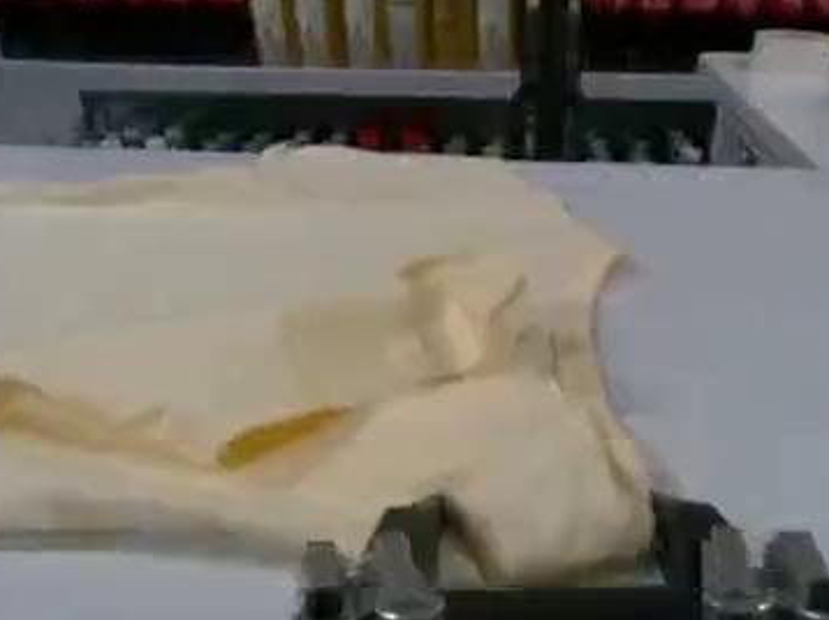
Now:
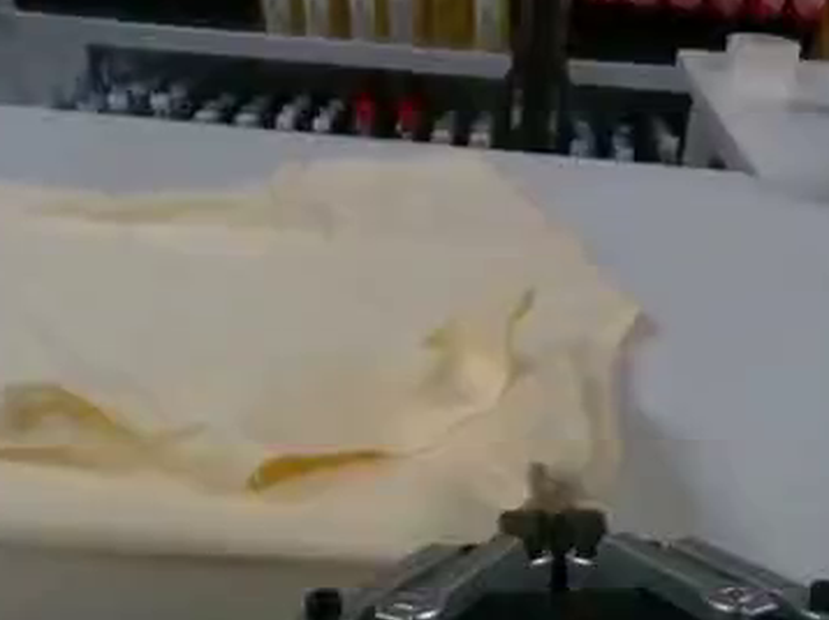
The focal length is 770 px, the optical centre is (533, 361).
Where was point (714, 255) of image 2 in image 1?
[800, 263]
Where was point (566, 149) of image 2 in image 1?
[581, 159]
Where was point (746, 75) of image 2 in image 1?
[778, 71]
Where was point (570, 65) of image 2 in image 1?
[582, 78]
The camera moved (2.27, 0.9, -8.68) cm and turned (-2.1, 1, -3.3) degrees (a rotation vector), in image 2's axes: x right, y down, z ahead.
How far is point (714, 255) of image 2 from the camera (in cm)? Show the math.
In image 1: (800, 263)
Lens distortion: small
With the camera's turn undone = (800, 263) rotated by (2.1, -1, 3.3) degrees = (792, 250)
Shift in x = 792 - 714 = 78 px
Pixels from centre = 792 - 533 = 259 px
Depth = (focal length · move right - pixels from centre · move ahead) / shift = (770 · 2.27 - 259 · (-8.68)) / 78 = (1747.9 - (-2248.12)) / 78 = 3996.02 / 78 = 51.2 cm
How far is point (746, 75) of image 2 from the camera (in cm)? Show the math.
In image 1: (778, 71)
Lens distortion: small
With the camera's turn undone = (778, 71) rotated by (2.1, -1, 3.3) degrees = (784, 54)
Shift in x = 784 - 746 = 38 px
Pixels from centre = 784 - 533 = 251 px
Depth = (focal length · move right - pixels from centre · move ahead) / shift = (770 · 2.27 - 251 · (-8.68)) / 38 = (1747.9 - (-2178.68)) / 38 = 3926.58 / 38 = 103.3 cm
